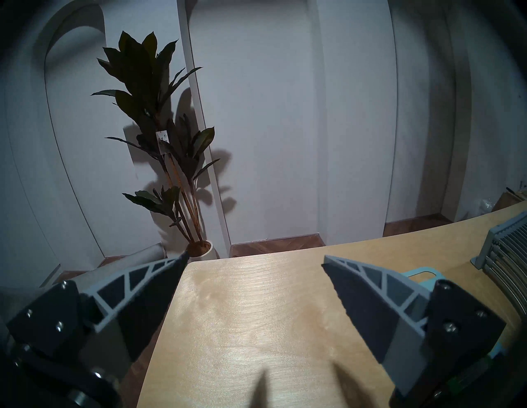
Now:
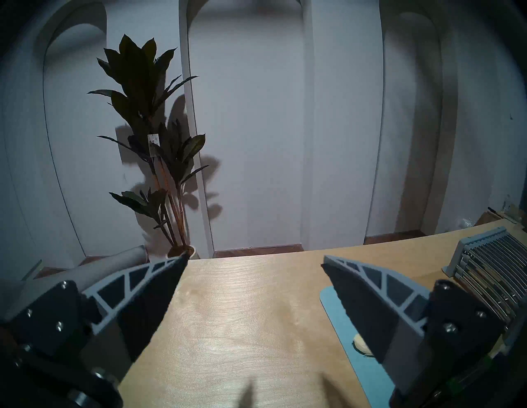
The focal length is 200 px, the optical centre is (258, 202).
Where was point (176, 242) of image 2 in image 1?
[192, 238]
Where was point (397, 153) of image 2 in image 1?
[414, 134]
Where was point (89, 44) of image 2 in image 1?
[89, 46]
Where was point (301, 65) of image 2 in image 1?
[308, 47]
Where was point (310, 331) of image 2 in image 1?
[342, 335]
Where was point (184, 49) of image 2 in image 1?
[185, 40]
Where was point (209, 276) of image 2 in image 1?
[229, 277]
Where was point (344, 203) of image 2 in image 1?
[362, 189]
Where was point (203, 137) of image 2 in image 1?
[212, 130]
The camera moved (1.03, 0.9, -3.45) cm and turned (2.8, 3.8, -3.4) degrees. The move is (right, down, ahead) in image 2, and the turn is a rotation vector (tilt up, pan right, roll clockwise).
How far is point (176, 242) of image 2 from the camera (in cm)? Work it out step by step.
In image 1: (192, 238)
Lens distortion: small
Without the rotation = (192, 238) rotated by (-2.8, -3.8, 3.4) degrees = (174, 245)
Disparity in y = 245 − 242 = 3 px, too small to triangulate
Depth ≈ 139.5 cm
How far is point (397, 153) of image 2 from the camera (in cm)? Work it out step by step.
In image 1: (414, 134)
Lens distortion: too large to triangulate
Depth ≈ 157.8 cm
